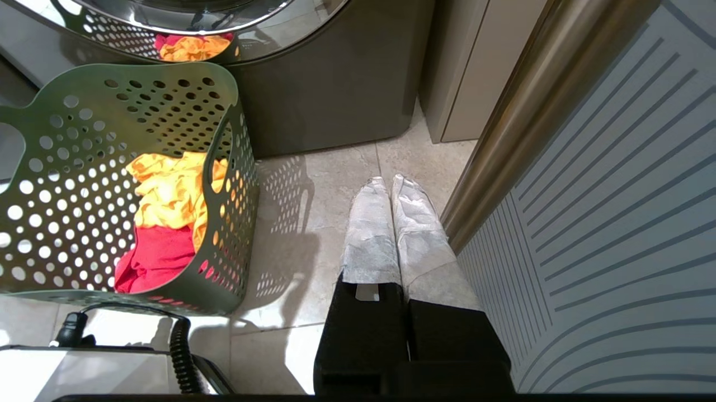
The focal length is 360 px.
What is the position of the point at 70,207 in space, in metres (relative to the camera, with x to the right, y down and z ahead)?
(-0.454, 0.015, 0.571)

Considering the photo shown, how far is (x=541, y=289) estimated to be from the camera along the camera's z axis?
282 mm

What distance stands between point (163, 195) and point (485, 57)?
23.85 inches

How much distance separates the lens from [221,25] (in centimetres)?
51.0

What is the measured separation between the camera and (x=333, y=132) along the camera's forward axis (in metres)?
0.781

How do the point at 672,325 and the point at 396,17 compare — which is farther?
the point at 396,17

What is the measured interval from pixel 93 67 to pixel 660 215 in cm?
70.1

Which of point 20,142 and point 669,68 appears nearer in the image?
point 669,68

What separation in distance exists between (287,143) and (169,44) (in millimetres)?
310

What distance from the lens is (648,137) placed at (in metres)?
0.169

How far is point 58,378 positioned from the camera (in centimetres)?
41.7

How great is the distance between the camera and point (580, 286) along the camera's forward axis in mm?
232

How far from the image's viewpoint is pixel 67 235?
0.562 m

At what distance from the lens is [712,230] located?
0.143 meters

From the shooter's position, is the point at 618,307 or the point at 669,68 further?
the point at 618,307

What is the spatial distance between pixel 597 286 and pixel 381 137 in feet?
2.118

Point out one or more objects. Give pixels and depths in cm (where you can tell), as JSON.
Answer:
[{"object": "black coiled cable", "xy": [179, 347]}, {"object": "basket", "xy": [67, 139], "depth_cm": 57.1}, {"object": "striped panel", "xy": [615, 223], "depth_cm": 19.6}]

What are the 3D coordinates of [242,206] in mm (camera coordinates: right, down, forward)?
(-193, 14, 609)
